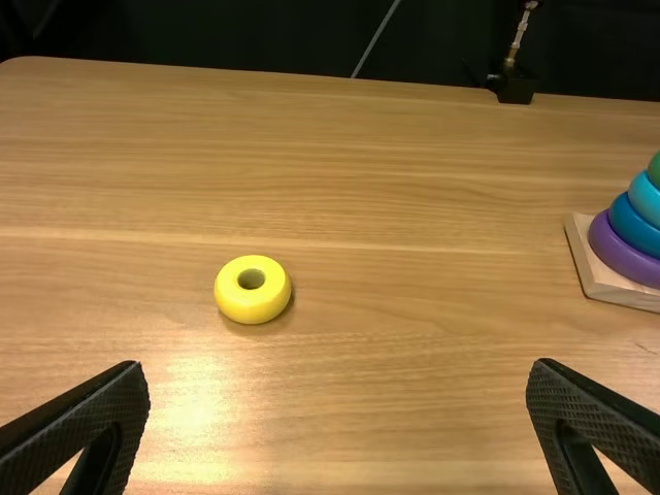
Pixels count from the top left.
pixel (80, 75) range from camera	19.9 inches.
pixel (633, 134) z distance from camera	20.3 inches.
deeper object, pixel (257, 403) vs pixel (126, 258)	Pixel (126, 258).
